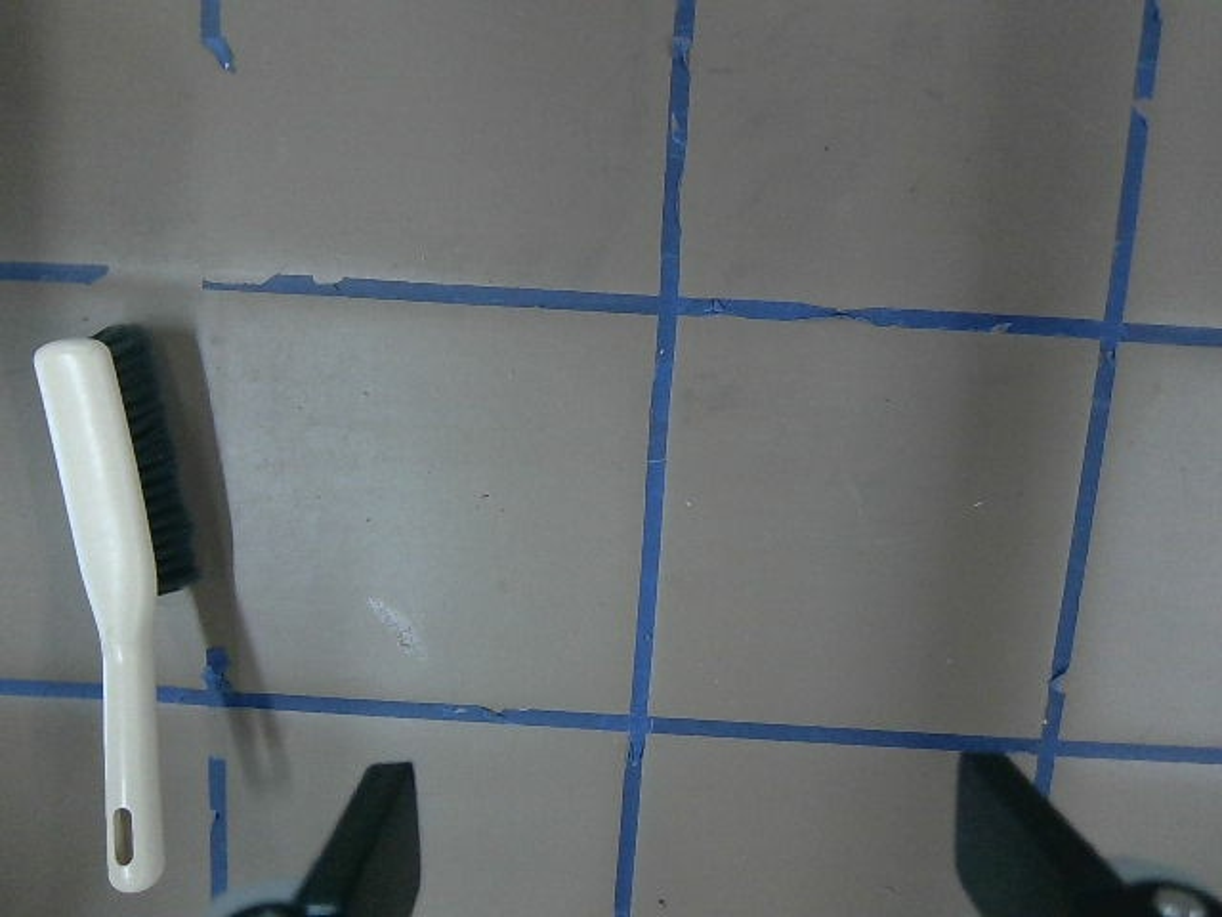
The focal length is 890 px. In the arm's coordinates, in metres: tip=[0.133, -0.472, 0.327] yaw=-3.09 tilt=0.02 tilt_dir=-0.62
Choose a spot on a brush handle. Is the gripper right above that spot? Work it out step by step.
Brush handle: pixel (128, 686)
Where the gripper would land: (647, 503)
Offset right in the picture ≈ -0.264 m
Offset up in the picture ≈ -0.079 m
Picture right, in the arm's axes = (cos(yaw), sin(yaw)) = (cos(-3.09), sin(-3.09)) = (-0.999, -0.052)
Picture up, in the arm's axes = (-sin(yaw), cos(yaw)) = (0.052, -0.999)
Move = offset right × picture right + offset up × picture up = -0.264 × (-0.999, -0.052) + (-0.079) × (0.052, -0.999) = (0.260, 0.093) m
Target = tip + move = (0.133, -0.472) + (0.260, 0.093) = (0.393, -0.379) m
Distance to move = √(0.260² + 0.093²) = 0.276 m
Lined up (within 0.02 m)? 0.276 ≥ 0.02, so no
